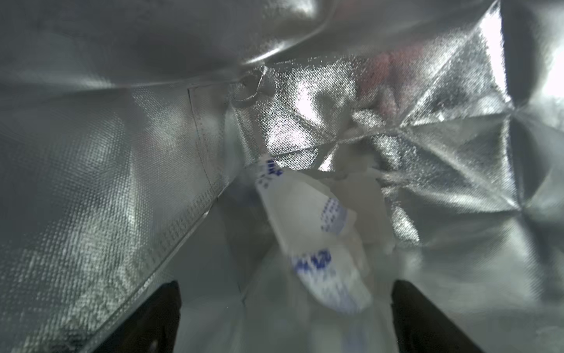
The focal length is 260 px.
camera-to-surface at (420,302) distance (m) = 0.084
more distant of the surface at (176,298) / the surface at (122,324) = surface at (176,298)
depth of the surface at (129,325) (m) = 0.077
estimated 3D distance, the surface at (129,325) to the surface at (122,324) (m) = 0.003
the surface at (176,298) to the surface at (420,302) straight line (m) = 0.083
